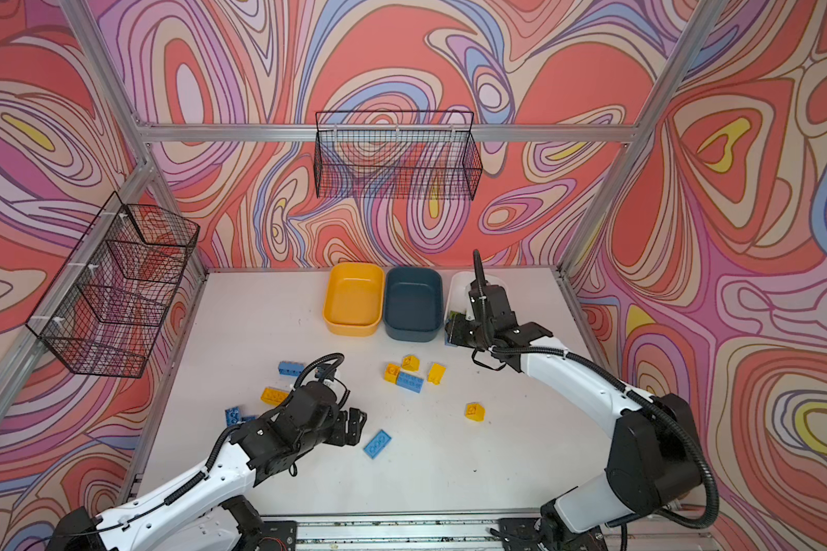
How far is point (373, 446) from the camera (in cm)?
86.9
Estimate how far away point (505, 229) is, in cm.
118.2
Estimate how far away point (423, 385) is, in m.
0.98
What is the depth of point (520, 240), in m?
1.22
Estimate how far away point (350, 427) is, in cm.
71.3
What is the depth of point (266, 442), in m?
0.57
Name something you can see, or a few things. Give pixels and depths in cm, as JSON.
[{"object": "blue lego brick", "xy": [381, 440], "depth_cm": 87.8}, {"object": "dark teal plastic bin", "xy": [414, 297], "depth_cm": 114.9}, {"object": "yellow plastic bin", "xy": [355, 293], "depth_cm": 116.2}]
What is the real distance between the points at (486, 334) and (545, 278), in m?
0.70
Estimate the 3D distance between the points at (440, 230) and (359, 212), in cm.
26.2
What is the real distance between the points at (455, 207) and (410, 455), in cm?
70.5
